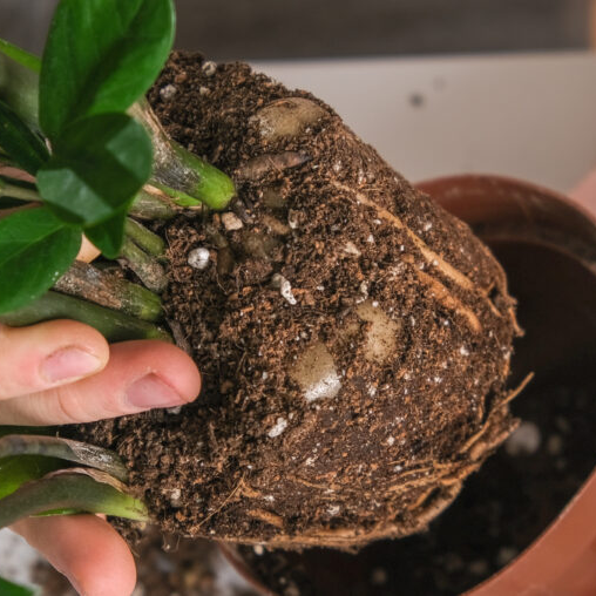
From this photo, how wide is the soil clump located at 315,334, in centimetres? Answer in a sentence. The physical width of the soil clump located at 315,334 comes out to 13.7 cm.
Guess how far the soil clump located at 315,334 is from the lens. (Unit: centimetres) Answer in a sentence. The estimated depth of the soil clump located at 315,334 from the camera is 35.5 cm.
